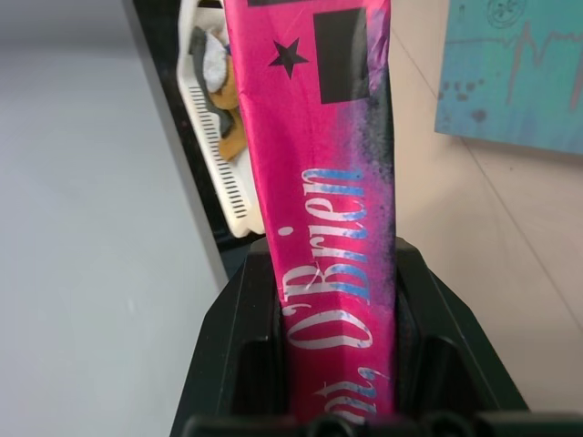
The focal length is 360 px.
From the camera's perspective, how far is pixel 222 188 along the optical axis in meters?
0.60

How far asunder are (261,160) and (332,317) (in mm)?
31

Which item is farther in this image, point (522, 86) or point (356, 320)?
point (522, 86)

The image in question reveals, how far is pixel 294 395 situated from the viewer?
0.07m

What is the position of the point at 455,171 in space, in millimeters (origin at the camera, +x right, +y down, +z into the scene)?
(151, -45, 327)

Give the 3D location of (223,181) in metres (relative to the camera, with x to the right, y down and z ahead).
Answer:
(-0.113, -0.067, 0.610)

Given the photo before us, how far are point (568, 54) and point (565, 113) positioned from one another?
0.04 m

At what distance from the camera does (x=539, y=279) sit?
28.5 centimetres

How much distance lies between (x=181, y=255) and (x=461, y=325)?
0.69 metres

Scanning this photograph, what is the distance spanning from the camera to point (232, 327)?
61 mm

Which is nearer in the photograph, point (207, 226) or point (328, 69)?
point (328, 69)

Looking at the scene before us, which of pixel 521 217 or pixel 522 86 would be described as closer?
pixel 522 86

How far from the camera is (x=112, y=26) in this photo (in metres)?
0.82

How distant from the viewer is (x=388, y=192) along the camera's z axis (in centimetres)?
6.1

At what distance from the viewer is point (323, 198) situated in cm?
6.1

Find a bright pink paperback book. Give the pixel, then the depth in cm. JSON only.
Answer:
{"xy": [323, 182], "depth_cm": 6.1}

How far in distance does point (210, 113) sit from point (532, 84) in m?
0.50

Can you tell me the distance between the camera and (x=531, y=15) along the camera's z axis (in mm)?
226
